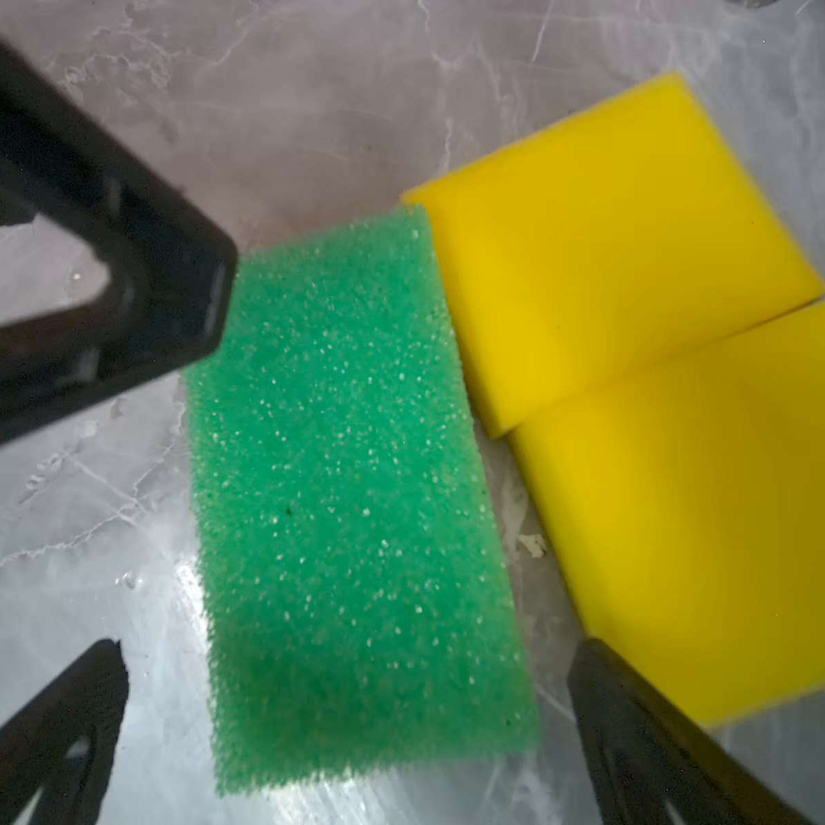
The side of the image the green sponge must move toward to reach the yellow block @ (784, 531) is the right.
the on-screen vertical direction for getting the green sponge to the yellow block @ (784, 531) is up
